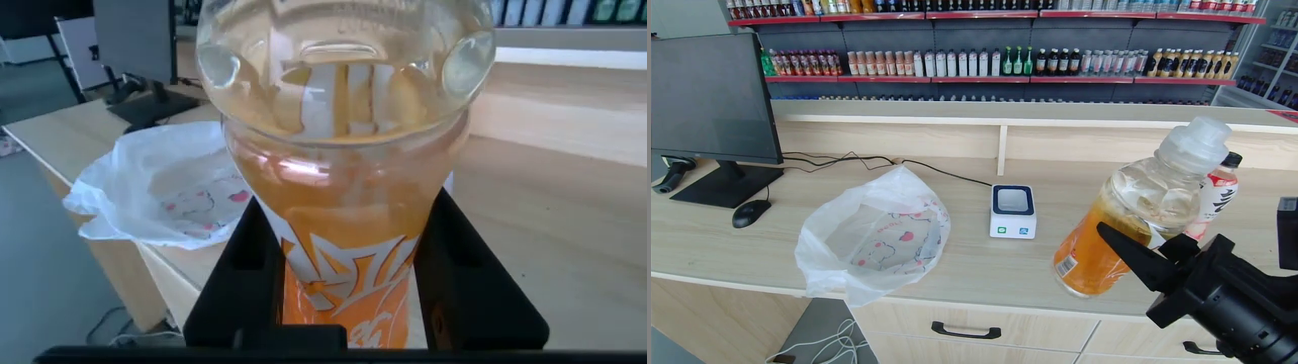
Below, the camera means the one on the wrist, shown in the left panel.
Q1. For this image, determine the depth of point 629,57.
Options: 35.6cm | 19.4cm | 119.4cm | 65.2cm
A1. 35.6cm

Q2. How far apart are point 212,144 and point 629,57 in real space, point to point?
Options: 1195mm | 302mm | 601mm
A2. 601mm

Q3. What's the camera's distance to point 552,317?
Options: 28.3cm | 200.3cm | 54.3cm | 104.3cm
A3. 28.3cm

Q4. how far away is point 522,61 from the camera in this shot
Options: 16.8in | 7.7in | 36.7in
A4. 16.8in

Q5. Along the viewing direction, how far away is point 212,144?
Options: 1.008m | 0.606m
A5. 0.606m

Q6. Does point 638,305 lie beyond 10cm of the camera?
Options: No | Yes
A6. Yes

